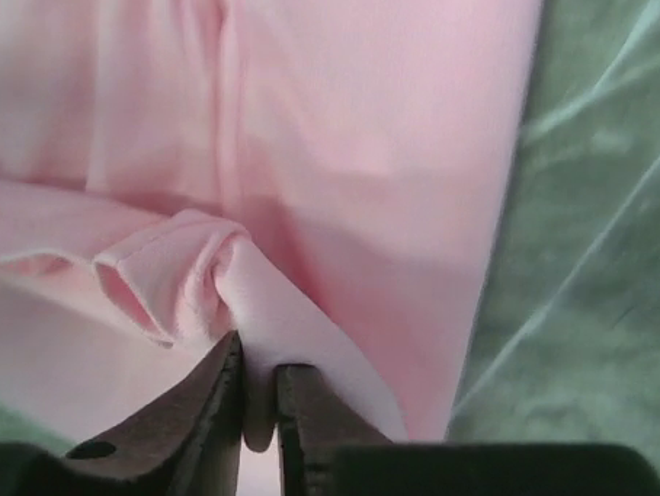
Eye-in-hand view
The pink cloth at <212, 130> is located 0.070 meters from the end effector's fingertips.
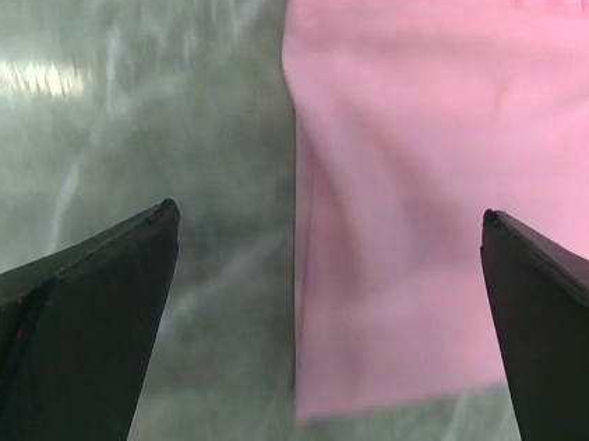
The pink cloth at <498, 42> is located 0.130 meters from the end effector's fingertips.
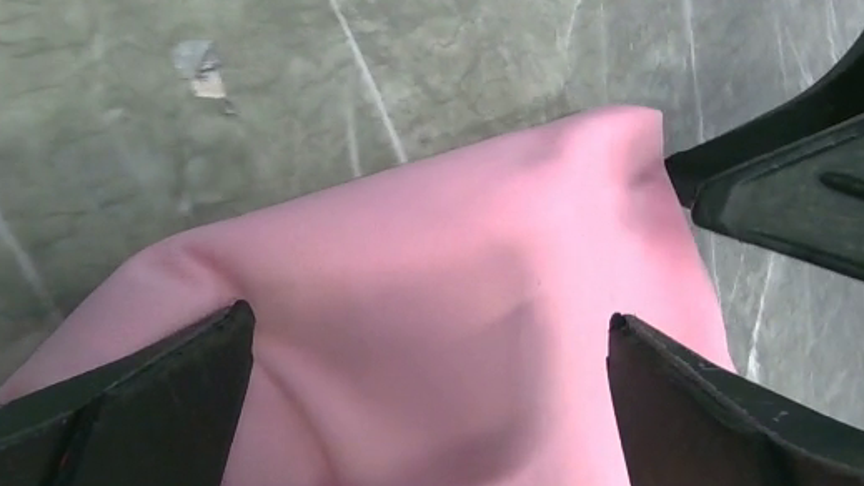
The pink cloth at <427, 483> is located 0.057 meters from the end effector's fingertips.
